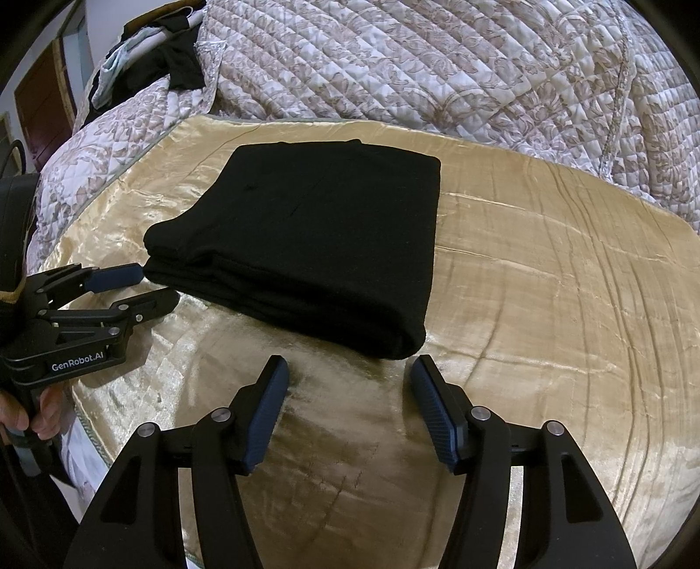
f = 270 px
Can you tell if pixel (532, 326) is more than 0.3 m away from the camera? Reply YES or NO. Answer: NO
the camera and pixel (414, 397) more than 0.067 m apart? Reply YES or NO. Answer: YES
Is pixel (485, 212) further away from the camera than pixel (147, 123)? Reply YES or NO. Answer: NO
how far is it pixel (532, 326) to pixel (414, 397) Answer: 0.079 m
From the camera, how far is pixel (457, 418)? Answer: 0.072 m
